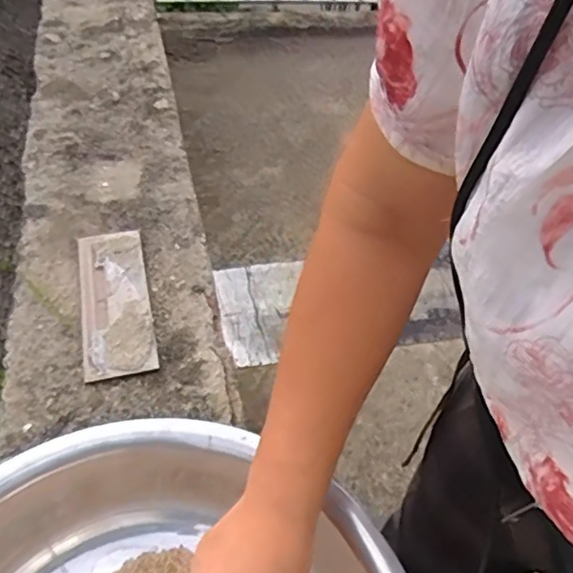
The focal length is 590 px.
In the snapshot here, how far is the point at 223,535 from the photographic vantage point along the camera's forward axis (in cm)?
37.7

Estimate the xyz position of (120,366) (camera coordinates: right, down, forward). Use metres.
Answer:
(-0.179, 0.086, 0.638)

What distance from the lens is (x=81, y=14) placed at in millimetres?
1288

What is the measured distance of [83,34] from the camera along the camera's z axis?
1.230 m

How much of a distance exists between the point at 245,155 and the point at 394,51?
180.1 cm

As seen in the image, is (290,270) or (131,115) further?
(290,270)

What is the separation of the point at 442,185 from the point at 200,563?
0.918 feet

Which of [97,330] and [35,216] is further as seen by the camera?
[35,216]

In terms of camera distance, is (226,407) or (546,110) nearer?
(546,110)

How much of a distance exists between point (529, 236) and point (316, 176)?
175.9 centimetres

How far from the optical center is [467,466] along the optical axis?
0.533m

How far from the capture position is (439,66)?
0.267 meters

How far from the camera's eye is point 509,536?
19.72 inches

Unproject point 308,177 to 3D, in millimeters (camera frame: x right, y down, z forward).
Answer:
(71, -359, 1946)

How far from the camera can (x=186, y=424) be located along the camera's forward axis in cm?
47.7

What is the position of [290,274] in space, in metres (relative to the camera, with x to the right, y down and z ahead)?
(0.010, -0.032, 1.612)

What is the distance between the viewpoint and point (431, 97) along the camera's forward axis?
277 millimetres

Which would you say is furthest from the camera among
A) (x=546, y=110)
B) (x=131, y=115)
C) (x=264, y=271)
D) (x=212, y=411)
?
(x=264, y=271)

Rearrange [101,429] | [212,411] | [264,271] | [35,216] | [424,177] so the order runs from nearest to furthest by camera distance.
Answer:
[424,177]
[101,429]
[212,411]
[35,216]
[264,271]

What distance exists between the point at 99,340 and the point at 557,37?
0.573 metres

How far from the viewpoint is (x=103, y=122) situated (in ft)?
3.245

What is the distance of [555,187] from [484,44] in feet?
0.187

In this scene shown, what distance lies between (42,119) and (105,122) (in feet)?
0.337
